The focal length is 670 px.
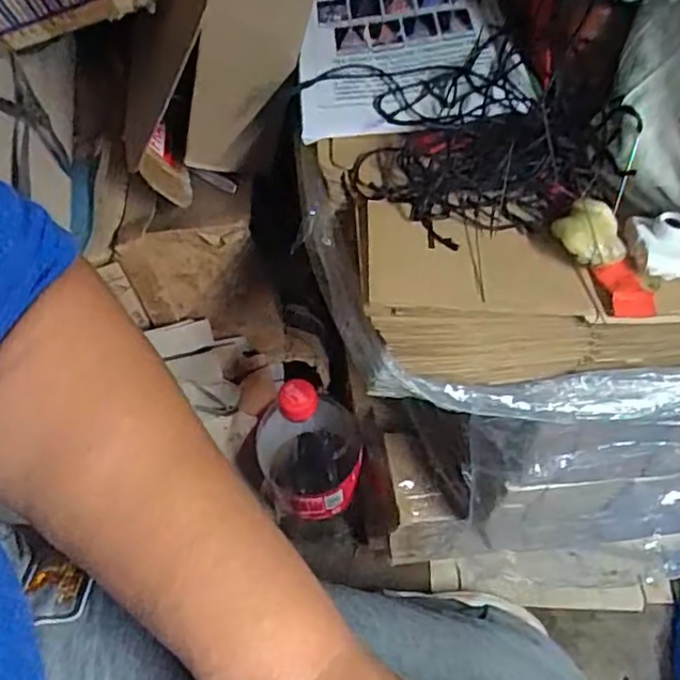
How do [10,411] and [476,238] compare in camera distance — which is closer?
[10,411]

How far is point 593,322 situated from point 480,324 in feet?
0.205

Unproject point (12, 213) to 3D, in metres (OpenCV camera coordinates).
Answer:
(-0.123, -0.048, 0.250)

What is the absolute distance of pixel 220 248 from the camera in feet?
1.734

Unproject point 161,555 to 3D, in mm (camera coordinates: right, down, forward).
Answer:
(-59, 72, 222)

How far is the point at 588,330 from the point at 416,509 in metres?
0.250

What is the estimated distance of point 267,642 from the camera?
0.692 feet

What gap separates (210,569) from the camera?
22.0 cm

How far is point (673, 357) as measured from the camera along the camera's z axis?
1.265 ft

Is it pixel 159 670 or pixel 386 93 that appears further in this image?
pixel 386 93

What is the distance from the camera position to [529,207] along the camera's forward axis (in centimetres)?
41.0

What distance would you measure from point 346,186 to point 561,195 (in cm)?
13.4

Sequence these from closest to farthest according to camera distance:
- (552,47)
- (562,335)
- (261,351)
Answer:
1. (562,335)
2. (552,47)
3. (261,351)

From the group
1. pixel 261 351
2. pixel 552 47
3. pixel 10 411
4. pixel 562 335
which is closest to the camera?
pixel 10 411

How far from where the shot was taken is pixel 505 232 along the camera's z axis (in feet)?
1.313

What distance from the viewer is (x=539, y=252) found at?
1.284ft

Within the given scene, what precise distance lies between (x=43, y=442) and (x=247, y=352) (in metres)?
0.382

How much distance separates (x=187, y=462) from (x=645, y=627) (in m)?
0.651

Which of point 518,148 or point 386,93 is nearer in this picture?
point 518,148

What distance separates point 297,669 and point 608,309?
0.253 metres

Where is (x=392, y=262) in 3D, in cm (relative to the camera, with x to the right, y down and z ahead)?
(3.0, -4.5, 38.4)

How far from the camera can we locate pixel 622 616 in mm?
713

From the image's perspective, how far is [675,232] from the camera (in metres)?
0.376
